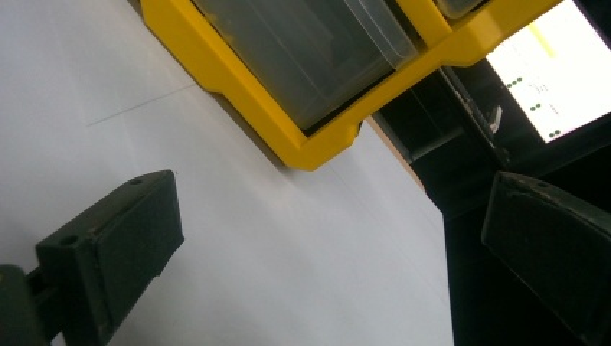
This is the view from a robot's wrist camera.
<question>How far is the lit screen at (548, 65) from where the picture was taken?</question>
<answer>1312 mm.</answer>
<question>How far is the surface at (118, 330) from me, looking through this camera?</question>
<answer>98 mm.</answer>
<question>How much distance separates the camera from the surface at (513, 218)?</question>
<answer>80 mm.</answer>
<question>Range to the surface at (568, 105)?</question>
<answer>1302 mm.</answer>
<question>Please determine how far apart the surface at (118, 330) and the lit screen at (548, 65) are.</question>
<answer>1705 mm.</answer>
<question>Based on this photo, what's the distance between the surface at (84, 310) and the surface at (296, 159)?</question>
<answer>139 mm.</answer>
